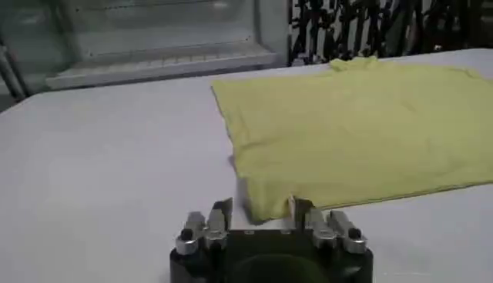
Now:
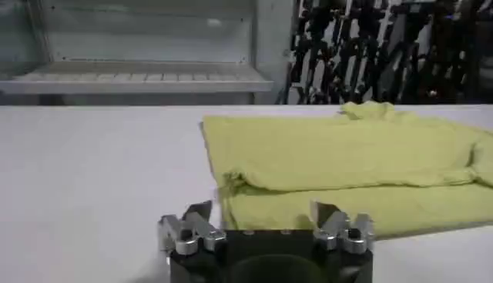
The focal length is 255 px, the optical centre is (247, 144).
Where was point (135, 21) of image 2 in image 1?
[148, 13]
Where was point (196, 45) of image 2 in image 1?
[204, 29]
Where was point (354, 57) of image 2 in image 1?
[355, 21]
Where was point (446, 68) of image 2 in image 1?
[452, 20]
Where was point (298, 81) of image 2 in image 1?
[303, 51]
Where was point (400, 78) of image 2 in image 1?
[403, 36]
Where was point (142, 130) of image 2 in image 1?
[168, 95]
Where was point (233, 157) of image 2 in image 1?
[236, 103]
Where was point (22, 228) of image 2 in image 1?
[106, 148]
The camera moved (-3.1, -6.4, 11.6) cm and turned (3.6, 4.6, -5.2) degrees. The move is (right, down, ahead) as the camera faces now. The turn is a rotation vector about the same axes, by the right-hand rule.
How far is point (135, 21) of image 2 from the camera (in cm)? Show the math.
In image 1: (148, 13)
Lens distortion: small
Corrected for the turn = (148, 13) rotated by (-3.6, -4.6, 5.2) degrees = (139, 19)
Parallax in x = 139 - 135 = 4 px, too small to triangulate
Depth: about 111.6 cm
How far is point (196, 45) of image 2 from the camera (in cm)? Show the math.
In image 1: (204, 29)
Lens distortion: small
Corrected for the turn = (204, 29) rotated by (-3.6, -4.6, 5.2) degrees = (194, 42)
Parallax in y = 42 - 45 = -3 px, too small to triangulate
Depth: about 122.0 cm
